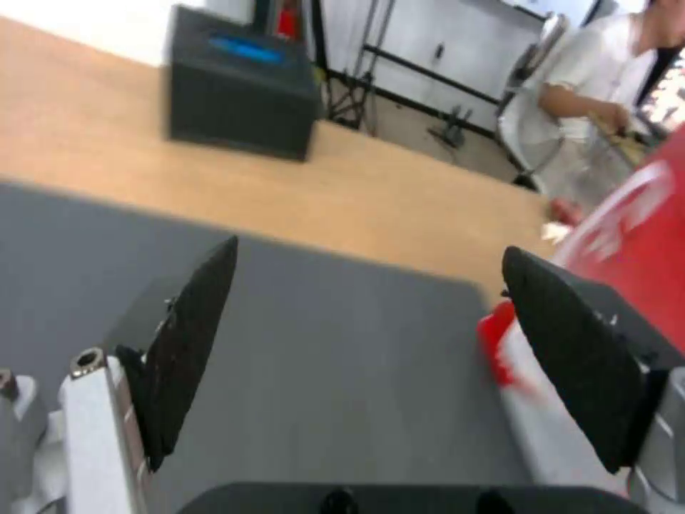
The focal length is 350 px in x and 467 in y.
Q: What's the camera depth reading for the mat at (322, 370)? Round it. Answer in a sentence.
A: The mat at (322, 370) is at a depth of 35 cm.
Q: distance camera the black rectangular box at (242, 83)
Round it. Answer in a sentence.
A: The range from the camera to the black rectangular box at (242, 83) is 44 cm.
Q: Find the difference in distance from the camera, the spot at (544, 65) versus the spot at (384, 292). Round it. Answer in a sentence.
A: Relative to the camera, the spot at (544, 65) is deeper than the spot at (384, 292) by 140 cm.
